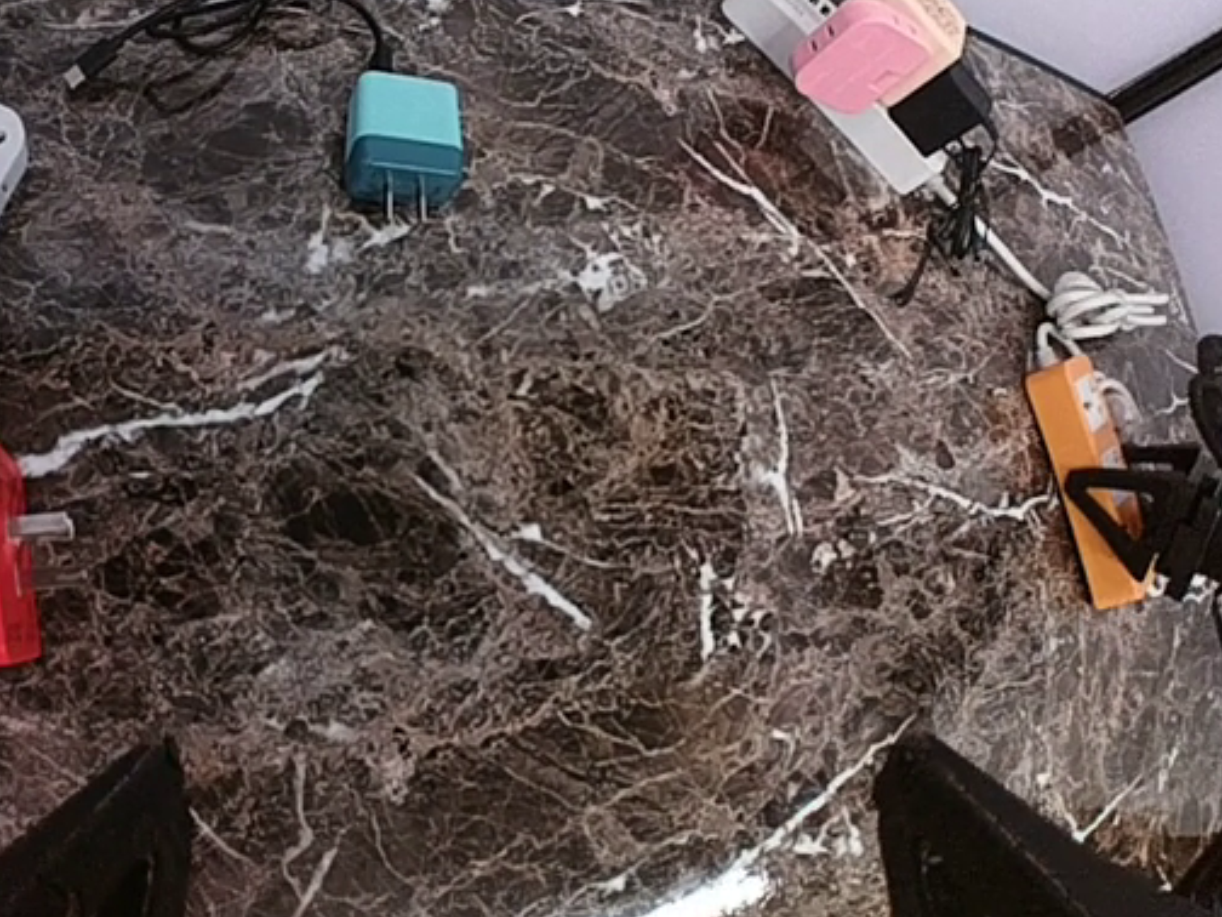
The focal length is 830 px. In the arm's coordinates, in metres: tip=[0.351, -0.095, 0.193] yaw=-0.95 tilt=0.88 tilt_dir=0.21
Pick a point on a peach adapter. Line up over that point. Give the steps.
Peach adapter: pixel (910, 6)
Spot straight below the gripper: (300, 712)
Gap right in the picture ≈ 0.248 m
Gap up in the picture ≈ 0.313 m
Picture right, in the arm's axes = (cos(yaw), sin(yaw)) = (cos(-0.95), sin(-0.95)) = (0.582, -0.813)
Picture up, in the arm's axes = (-sin(yaw), cos(yaw)) = (0.813, 0.582)
Move = gap right · picture right + gap up · picture up = 0.248 · (0.582, -0.813) + 0.313 · (0.813, 0.582) = (0.399, -0.019) m
New position = tip + move = (0.351, -0.095) + (0.399, -0.019) = (0.750, -0.114) m
Distance to move = √(0.399² + (-0.019)²) = 0.399 m
Lined up already (within 0.02 m)? 0.399 ≥ 0.02, so no
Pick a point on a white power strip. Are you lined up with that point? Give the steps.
White power strip: pixel (779, 6)
Spot straight below the gripper: (300, 712)
Gap right in the picture ≈ 0.219 m
Gap up in the picture ≈ 0.350 m
Picture right, in the arm's axes = (cos(yaw), sin(yaw)) = (cos(-0.95), sin(-0.95)) = (0.582, -0.813)
Picture up, in the arm's axes = (-sin(yaw), cos(yaw)) = (0.813, 0.582)
Move = gap right · picture right + gap up · picture up = 0.219 · (0.582, -0.813) + 0.350 · (0.813, 0.582) = (0.412, 0.026) m
New position = tip + move = (0.351, -0.095) + (0.412, 0.026) = (0.763, -0.069) m
Distance to move = √(0.412² + 0.026²) = 0.413 m
Lined up (within 0.02 m)? 0.413 ≥ 0.02, so no
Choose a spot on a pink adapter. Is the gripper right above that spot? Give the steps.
Pink adapter: pixel (854, 57)
Spot straight below the gripper: (300, 712)
Gap right in the picture ≈ 0.230 m
Gap up in the picture ≈ 0.292 m
Picture right, in the arm's axes = (cos(yaw), sin(yaw)) = (cos(-0.95), sin(-0.95)) = (0.582, -0.813)
Picture up, in the arm's axes = (-sin(yaw), cos(yaw)) = (0.813, 0.582)
Move = gap right · picture right + gap up · picture up = 0.230 · (0.582, -0.813) + 0.292 · (0.813, 0.582) = (0.371, -0.017) m
New position = tip + move = (0.351, -0.095) + (0.371, -0.017) = (0.722, -0.112) m
Distance to move = √(0.371² + (-0.017)²) = 0.371 m
Lined up (within 0.02 m)? 0.371 ≥ 0.02, so no
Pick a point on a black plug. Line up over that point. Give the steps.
Black plug: pixel (951, 107)
Spot straight below the gripper: (300, 712)
Gap right in the picture ≈ 0.302 m
Gap up in the picture ≈ 0.286 m
Picture right, in the arm's axes = (cos(yaw), sin(yaw)) = (cos(-0.95), sin(-0.95)) = (0.582, -0.813)
Picture up, in the arm's axes = (-sin(yaw), cos(yaw)) = (0.813, 0.582)
Move = gap right · picture right + gap up · picture up = 0.302 · (0.582, -0.813) + 0.286 · (0.813, 0.582) = (0.408, -0.079) m
New position = tip + move = (0.351, -0.095) + (0.408, -0.079) = (0.759, -0.174) m
Distance to move = √(0.408² + (-0.079)²) = 0.416 m
Lined up already (within 0.02 m)? 0.416 ≥ 0.02, so no
